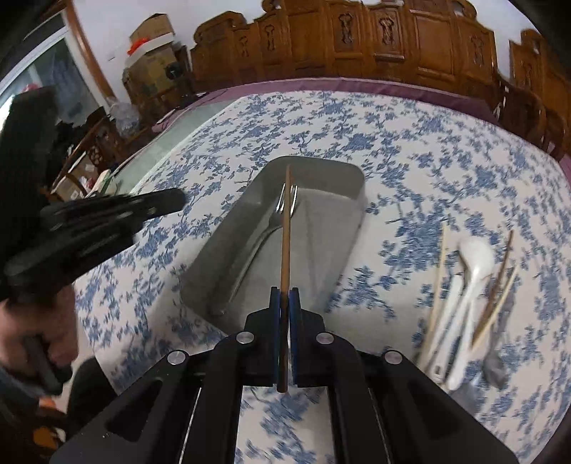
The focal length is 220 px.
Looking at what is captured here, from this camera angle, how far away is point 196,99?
4.305 ft

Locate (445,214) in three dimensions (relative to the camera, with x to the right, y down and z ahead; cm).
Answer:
(20.1, -3.3, 21.9)

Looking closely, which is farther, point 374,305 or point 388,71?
point 388,71

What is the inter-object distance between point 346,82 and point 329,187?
3.039ft

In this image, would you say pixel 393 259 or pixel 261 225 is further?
pixel 261 225

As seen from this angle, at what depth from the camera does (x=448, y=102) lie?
0.595 m

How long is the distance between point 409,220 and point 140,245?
410 mm

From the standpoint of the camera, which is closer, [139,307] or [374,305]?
[374,305]

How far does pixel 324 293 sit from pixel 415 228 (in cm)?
13.1

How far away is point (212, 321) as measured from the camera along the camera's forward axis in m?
0.216

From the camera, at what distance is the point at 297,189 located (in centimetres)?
29.2

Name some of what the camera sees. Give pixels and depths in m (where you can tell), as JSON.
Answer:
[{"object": "brown chopstick", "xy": [285, 232]}, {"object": "grey metal tray", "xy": [321, 175], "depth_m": 0.262}]

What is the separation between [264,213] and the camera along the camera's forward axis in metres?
0.281

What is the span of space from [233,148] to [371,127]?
278mm

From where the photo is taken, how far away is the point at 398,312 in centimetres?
17.8

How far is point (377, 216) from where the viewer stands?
0.798 feet

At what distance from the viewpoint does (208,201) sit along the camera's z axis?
13.26 inches

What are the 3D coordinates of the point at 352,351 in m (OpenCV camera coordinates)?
(0.025, 0.040, 0.071)
